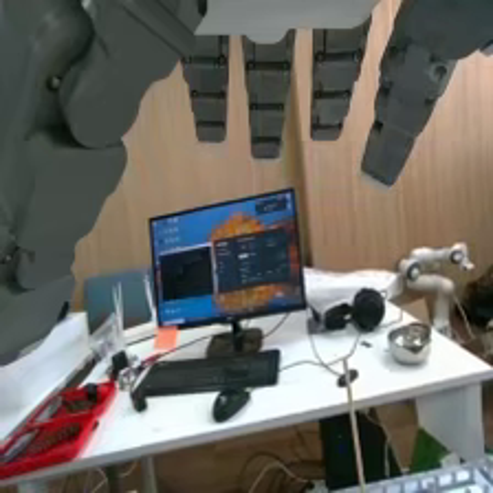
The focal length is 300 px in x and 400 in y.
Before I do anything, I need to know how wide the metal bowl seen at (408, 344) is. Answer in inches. 4.1 in.
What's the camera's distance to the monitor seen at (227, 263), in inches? 43.0 in.
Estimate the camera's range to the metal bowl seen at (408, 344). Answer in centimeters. 81.2 cm.
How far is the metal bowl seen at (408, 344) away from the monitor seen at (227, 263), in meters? 0.601 m.
